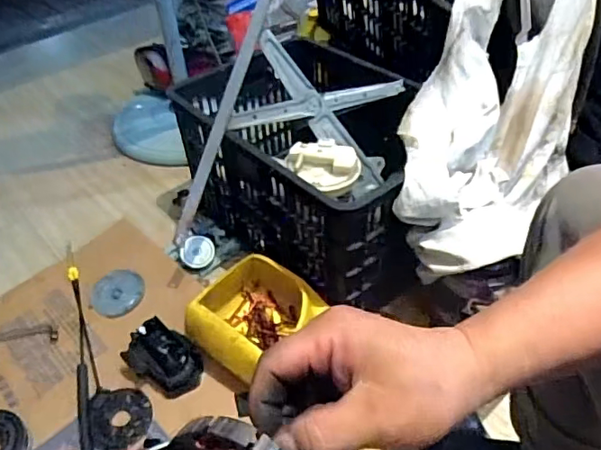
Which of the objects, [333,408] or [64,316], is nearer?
[333,408]

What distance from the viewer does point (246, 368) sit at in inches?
29.90

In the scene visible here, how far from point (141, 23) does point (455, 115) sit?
1485 millimetres

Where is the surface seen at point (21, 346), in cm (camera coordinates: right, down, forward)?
(-48.9, 21.2, 91.8)

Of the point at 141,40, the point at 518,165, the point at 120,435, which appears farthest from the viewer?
the point at 141,40

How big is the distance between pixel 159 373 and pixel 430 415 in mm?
618

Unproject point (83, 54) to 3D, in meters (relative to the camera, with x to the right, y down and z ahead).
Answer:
(-0.800, -0.629, 1.939)

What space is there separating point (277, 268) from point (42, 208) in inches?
25.61

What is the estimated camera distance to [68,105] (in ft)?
5.190

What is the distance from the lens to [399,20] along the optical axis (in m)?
1.048

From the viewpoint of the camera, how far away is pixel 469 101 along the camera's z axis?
2.956 ft

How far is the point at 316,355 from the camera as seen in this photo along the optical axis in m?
0.267

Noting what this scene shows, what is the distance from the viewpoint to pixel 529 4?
90.3cm

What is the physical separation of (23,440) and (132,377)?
0.172 metres

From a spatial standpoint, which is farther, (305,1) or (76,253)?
(305,1)

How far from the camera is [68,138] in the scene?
1427mm

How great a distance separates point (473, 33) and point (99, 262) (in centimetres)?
78.8

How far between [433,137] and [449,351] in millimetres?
637

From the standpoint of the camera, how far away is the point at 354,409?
0.255 meters

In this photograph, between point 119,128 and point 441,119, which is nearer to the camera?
point 441,119

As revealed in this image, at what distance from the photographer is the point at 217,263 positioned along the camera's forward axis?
3.426 ft

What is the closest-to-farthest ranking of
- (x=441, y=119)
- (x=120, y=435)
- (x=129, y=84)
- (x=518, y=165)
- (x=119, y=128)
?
(x=120, y=435) → (x=441, y=119) → (x=518, y=165) → (x=119, y=128) → (x=129, y=84)

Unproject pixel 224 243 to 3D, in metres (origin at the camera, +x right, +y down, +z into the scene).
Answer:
(-0.153, 0.037, 1.072)
